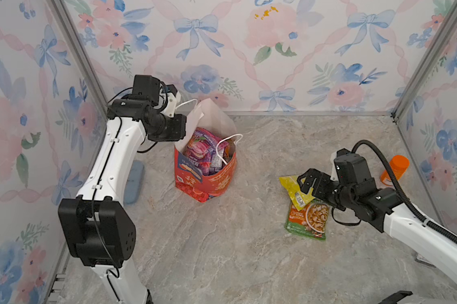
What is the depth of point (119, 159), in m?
0.526
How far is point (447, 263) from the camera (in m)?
0.480
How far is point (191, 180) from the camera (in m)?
0.890
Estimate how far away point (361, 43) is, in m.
1.029
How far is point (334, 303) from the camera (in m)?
0.798
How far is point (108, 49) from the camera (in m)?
1.040
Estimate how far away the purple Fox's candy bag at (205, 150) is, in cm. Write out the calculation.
Actual size ~ 10.1 cm
Endpoints: (197, 166), (213, 135)
Size in the image = sqrt((213 - 197)**2 + (166 - 135)**2) = 35 px
Focal length ~ 300 px
Depth = focal length * actual size / size in the image = 300 * 10.1 / 35 = 86.6 cm
